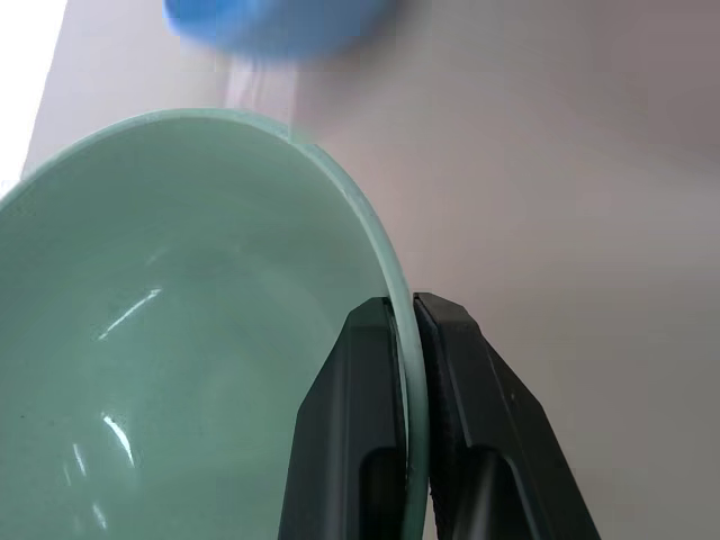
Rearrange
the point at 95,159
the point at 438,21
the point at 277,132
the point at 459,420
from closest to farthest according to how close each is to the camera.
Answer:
the point at 459,420
the point at 277,132
the point at 95,159
the point at 438,21

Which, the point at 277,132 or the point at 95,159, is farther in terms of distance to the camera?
the point at 95,159

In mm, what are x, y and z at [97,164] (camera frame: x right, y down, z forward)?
(-69, -28, 115)

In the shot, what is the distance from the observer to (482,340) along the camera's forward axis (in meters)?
0.07

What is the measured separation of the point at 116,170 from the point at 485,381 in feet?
0.35

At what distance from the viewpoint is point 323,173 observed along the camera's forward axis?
0.276 ft

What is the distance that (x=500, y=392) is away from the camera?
2.52 inches

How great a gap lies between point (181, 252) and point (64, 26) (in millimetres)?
561

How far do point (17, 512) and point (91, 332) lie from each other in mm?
55

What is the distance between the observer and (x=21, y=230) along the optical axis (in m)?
0.12

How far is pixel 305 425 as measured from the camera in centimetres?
6.3

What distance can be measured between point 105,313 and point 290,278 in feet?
0.21

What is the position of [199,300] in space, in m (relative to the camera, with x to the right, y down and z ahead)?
(-0.049, 0.009, 0.136)

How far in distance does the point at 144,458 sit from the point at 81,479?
2.0 cm

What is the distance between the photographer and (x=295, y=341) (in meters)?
0.13

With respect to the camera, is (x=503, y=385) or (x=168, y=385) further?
(x=168, y=385)

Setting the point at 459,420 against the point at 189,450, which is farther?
the point at 189,450

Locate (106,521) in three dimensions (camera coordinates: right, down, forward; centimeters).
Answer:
(-7.6, 7.4, 13.0)

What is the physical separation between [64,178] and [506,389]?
0.12 m

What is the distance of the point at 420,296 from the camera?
0.08 metres

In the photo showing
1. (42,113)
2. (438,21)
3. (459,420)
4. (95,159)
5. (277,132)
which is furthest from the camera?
(42,113)

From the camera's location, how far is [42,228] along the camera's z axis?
123 millimetres

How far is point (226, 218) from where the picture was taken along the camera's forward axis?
0.406 ft
